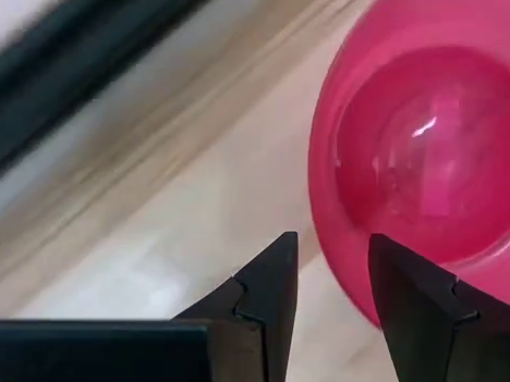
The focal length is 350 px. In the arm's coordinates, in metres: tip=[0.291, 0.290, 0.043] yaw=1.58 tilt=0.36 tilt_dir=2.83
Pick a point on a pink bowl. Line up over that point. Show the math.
Pink bowl: at (480, 148)
Spot straight below the gripper: (321, 242)
Offset right in the picture ≈ 0.064 m
Offset up in the picture ≈ 0.037 m
Picture right, in the arm's axes = (cos(yaw), sin(yaw)) = (cos(1.58), sin(1.58)) = (-0.009, 1.000)
Picture up, in the arm's axes = (-sin(yaw), cos(yaw)) = (-1.000, -0.009)
Move = offset right * picture right + offset up * picture up = 0.064 * (-0.009, 1.000) + 0.037 * (-1.000, -0.009) = (-0.038, 0.064) m
Goal = tip + move = (0.291, 0.290) + (-0.038, 0.064) = (0.253, 0.354) m
Length of the move = sqrt((-0.038)^2 + 0.064^2) = 0.074 m
Already lined up (within 0.02 m)? 0.074 >= 0.02, so no
